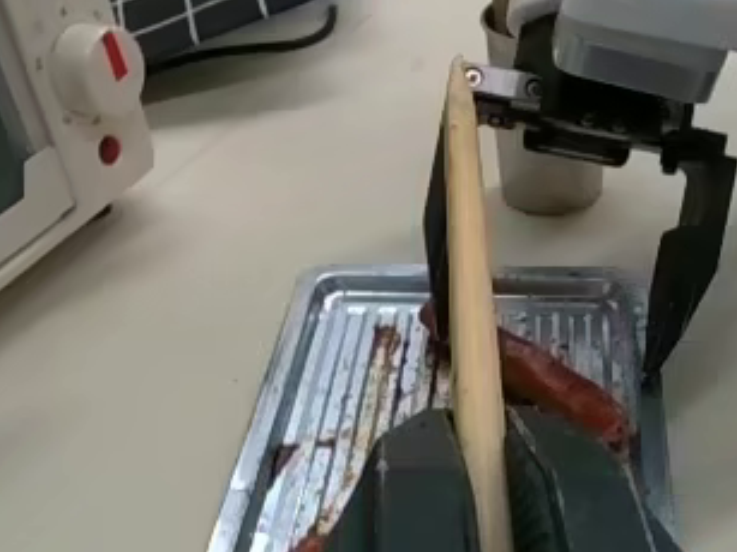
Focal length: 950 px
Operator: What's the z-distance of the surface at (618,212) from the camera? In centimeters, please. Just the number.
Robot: 41.4
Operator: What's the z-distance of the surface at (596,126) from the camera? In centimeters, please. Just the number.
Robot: 31.8
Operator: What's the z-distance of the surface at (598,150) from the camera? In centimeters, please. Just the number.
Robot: 33.7
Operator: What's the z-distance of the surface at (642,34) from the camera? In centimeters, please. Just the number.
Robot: 27.1
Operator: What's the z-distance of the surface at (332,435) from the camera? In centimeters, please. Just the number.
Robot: 31.2
